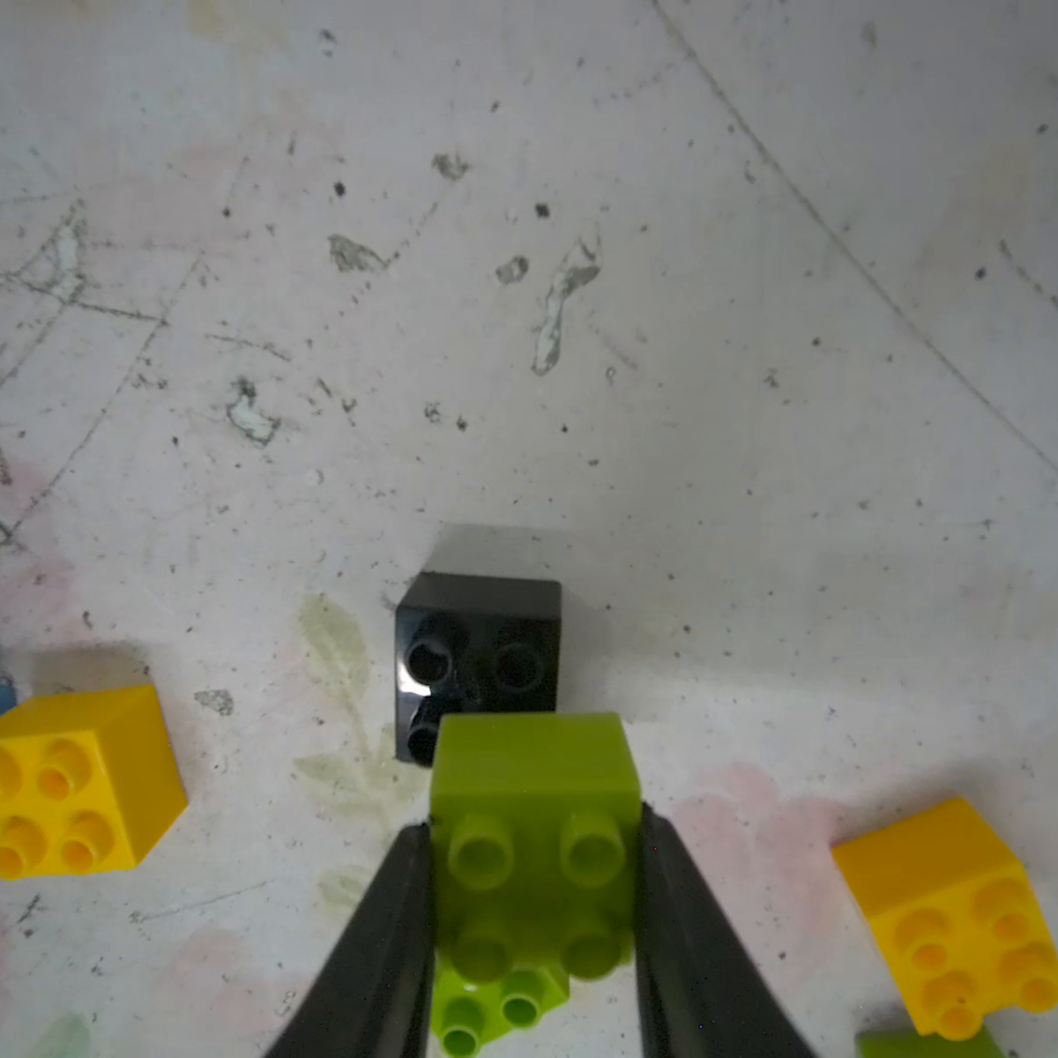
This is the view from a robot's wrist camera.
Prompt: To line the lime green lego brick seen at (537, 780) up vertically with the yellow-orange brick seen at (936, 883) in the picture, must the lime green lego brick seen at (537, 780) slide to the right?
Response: yes

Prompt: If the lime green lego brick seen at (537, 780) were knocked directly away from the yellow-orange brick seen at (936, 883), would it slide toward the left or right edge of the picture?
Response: left

